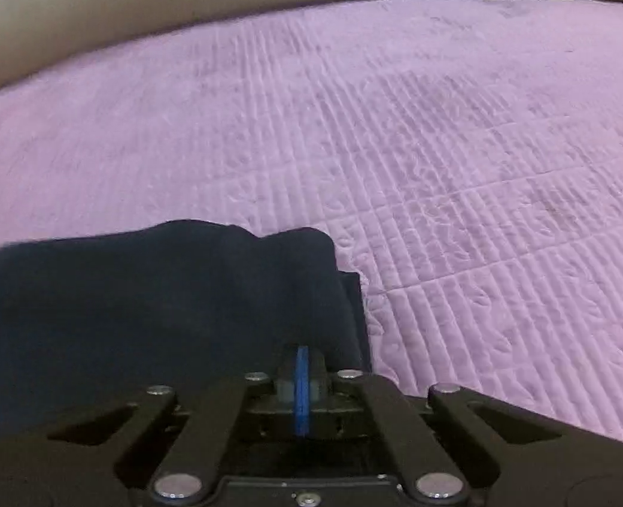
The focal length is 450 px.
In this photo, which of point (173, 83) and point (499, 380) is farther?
point (173, 83)

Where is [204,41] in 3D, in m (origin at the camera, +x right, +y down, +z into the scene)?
(-0.141, -0.278, 0.532)

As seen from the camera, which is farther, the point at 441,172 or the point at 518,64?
the point at 518,64

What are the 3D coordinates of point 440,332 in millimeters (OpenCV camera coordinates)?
(73, 45, 245)

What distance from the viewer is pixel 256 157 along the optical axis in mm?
361

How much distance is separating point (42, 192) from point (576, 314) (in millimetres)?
458

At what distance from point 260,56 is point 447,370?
418 mm

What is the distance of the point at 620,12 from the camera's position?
21.59 inches

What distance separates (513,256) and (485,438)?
23.5 cm

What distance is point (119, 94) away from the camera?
0.471m

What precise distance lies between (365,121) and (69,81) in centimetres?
42.7

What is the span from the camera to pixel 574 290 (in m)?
0.255

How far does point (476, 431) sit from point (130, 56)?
61.9cm

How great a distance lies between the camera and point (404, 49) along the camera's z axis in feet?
1.539

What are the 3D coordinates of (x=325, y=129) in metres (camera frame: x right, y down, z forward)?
(0.012, -0.107, 0.377)

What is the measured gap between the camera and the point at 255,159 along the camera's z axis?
359 mm

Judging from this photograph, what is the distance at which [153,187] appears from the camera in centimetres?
35.4

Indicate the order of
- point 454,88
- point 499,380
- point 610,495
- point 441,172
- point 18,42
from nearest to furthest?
1. point 610,495
2. point 499,380
3. point 441,172
4. point 454,88
5. point 18,42

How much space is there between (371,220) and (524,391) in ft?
0.495

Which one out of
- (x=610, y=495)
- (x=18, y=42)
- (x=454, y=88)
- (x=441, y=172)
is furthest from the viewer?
(x=18, y=42)

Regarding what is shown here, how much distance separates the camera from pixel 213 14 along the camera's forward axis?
1.824 ft

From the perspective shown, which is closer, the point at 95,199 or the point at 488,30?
the point at 95,199

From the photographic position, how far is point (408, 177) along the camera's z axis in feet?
1.085
